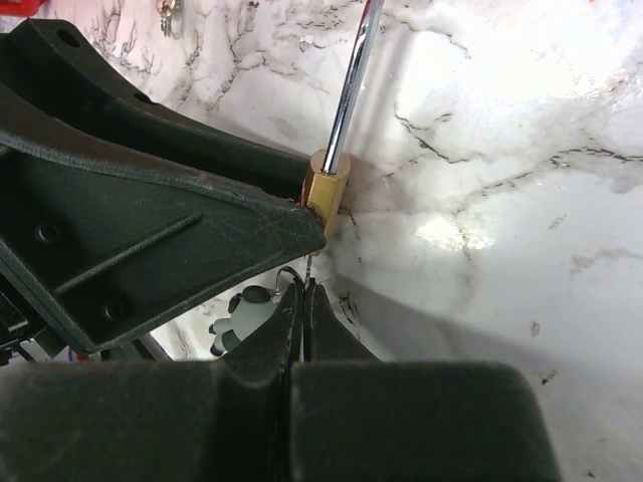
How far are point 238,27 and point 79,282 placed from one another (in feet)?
0.416

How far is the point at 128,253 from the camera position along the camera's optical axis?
0.116 metres

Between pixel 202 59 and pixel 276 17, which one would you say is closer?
pixel 276 17

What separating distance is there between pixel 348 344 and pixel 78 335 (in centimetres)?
8.5

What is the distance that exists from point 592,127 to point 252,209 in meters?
0.087

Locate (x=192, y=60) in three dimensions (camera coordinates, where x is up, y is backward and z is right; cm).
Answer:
(9.5, -20.4, -6.9)

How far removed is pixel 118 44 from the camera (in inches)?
10.43

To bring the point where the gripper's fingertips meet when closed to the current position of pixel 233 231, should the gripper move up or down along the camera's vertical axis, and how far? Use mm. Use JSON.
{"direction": "up", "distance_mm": 23}

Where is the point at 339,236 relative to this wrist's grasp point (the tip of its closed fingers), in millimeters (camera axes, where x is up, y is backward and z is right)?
(22, -2, 12)

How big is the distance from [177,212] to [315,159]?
0.043 metres

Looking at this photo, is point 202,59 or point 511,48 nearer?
point 511,48

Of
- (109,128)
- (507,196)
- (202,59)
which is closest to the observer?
(507,196)

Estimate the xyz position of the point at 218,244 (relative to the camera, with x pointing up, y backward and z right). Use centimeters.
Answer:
(0.0, -11.6, -3.1)

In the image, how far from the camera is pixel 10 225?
0.356ft

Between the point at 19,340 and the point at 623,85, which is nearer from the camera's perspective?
the point at 623,85

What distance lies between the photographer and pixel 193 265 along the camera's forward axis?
4.73 inches

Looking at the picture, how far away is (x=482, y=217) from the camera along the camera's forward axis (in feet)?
0.367

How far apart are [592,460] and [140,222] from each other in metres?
0.139

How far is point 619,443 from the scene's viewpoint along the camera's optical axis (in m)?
0.097

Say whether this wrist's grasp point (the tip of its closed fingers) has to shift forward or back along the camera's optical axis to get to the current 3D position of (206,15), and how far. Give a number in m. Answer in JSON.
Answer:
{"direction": "forward", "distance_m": 0.040}

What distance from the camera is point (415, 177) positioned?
125mm

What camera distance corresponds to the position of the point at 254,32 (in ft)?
0.547

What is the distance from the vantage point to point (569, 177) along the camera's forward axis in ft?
0.314

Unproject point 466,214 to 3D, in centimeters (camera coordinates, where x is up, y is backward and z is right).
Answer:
(0.8, -11.5, 4.2)

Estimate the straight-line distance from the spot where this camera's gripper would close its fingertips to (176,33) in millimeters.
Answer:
164

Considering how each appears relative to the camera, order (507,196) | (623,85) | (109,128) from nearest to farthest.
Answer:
(623,85), (507,196), (109,128)

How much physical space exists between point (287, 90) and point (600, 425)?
0.150 metres
